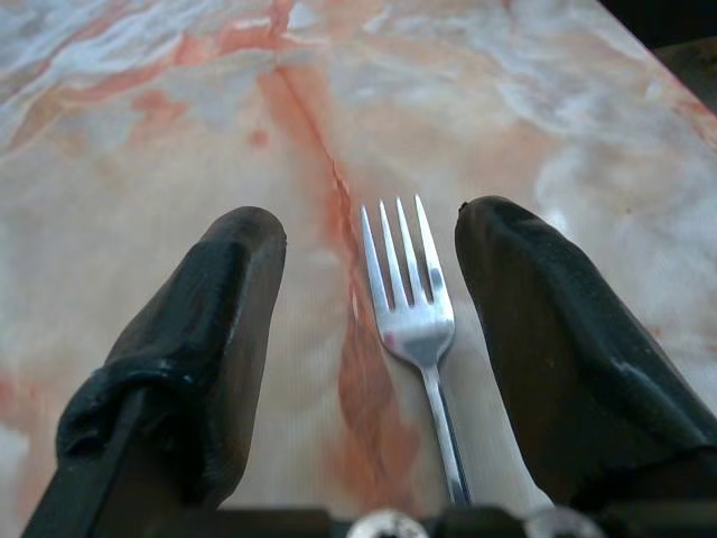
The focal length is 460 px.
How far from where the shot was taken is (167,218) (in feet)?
0.588

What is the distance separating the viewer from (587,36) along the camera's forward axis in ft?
0.688

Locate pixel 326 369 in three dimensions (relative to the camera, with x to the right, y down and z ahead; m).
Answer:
(-0.008, 0.031, 0.128)

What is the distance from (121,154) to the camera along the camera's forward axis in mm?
214

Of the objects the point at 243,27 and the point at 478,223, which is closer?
the point at 478,223

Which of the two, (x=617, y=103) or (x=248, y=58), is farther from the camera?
(x=248, y=58)

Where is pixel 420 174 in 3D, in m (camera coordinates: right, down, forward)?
(0.025, -0.033, 0.169)

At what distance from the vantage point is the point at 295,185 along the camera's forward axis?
17.8 cm

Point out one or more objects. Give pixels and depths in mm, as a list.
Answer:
- silver fork (408, 313): 132 mm

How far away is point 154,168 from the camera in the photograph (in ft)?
0.662

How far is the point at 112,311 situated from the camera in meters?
0.154

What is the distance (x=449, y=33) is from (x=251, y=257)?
206 mm

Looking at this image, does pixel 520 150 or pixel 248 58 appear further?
pixel 248 58

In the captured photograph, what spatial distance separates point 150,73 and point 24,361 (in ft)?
0.601

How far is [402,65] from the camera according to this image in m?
0.220

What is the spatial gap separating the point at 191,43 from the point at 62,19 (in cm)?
14.7

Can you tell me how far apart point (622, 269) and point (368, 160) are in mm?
98

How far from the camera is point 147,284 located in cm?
15.9
